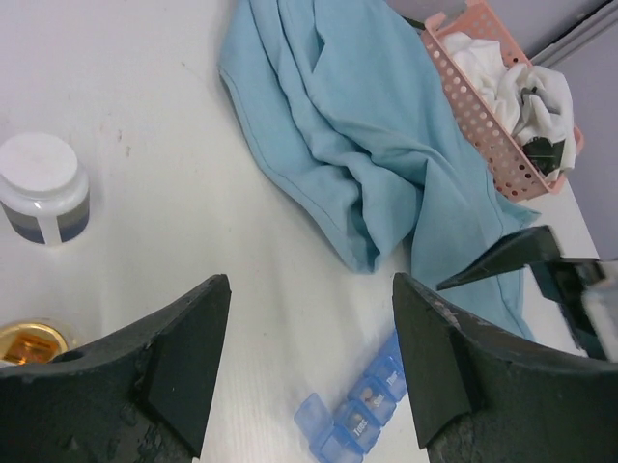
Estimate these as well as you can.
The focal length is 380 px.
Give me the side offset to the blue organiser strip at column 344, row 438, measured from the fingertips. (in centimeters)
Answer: 2.7 centimeters right
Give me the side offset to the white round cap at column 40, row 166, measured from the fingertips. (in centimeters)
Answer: 15.5 centimeters left
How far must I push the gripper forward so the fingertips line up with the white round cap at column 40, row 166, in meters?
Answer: 0.086 meters
